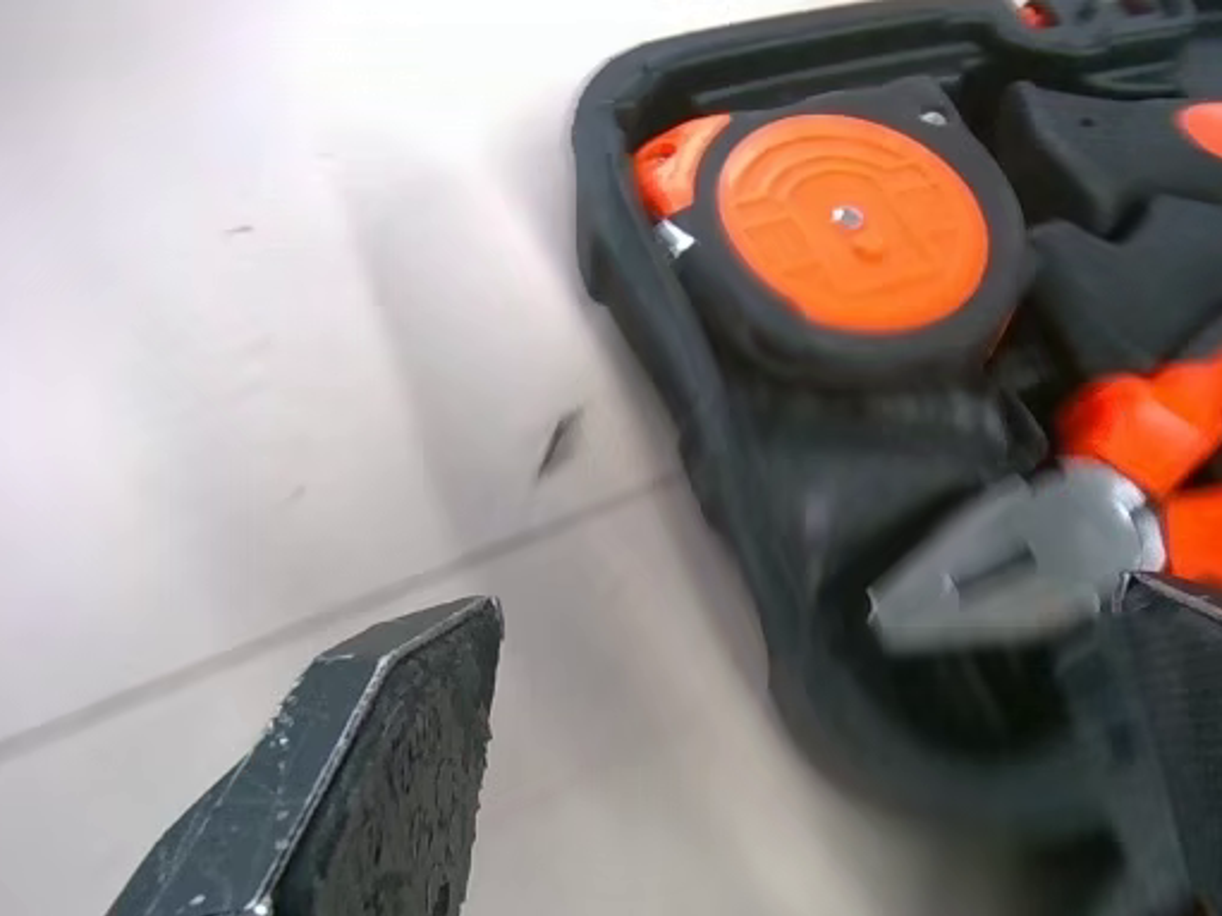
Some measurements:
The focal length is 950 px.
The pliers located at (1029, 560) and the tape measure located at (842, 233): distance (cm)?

My estimate is 5.8 centimetres.

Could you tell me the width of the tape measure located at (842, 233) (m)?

0.055 metres wide.

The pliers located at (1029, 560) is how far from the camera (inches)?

Depth: 5.0 inches.

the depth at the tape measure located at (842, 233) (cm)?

The depth is 14.3 centimetres.

